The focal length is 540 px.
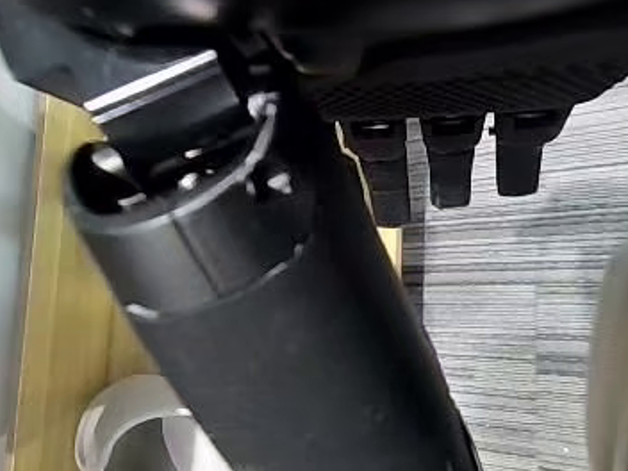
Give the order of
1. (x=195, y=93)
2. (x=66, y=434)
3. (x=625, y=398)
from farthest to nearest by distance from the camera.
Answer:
(x=66, y=434)
(x=625, y=398)
(x=195, y=93)

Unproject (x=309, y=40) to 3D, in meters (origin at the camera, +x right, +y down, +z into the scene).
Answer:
(0.000, -0.021, 0.059)

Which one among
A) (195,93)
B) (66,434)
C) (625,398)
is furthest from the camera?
(66,434)

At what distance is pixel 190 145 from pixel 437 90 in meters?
0.033

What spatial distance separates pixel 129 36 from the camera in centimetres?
6.0

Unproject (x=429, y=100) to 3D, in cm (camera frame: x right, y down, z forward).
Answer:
(1.6, -1.9, 7.5)

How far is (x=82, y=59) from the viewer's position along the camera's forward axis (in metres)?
0.062

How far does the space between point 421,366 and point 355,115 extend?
3.8 cm

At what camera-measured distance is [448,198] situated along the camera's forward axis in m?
0.148

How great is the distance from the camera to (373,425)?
75mm

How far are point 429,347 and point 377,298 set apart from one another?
0.016 meters

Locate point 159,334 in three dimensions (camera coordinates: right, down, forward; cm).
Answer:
(-1.9, 1.2, 7.0)

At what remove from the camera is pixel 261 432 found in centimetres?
7.5

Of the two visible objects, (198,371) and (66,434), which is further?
(66,434)

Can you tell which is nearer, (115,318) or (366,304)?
(366,304)

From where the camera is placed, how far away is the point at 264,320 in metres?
0.067

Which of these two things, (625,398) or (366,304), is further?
(625,398)

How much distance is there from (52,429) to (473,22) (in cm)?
54.6

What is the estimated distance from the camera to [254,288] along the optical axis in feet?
0.214

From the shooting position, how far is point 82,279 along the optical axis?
0.530m

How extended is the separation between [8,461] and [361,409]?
523 millimetres

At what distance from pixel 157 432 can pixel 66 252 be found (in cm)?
18.5

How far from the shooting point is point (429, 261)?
684 millimetres
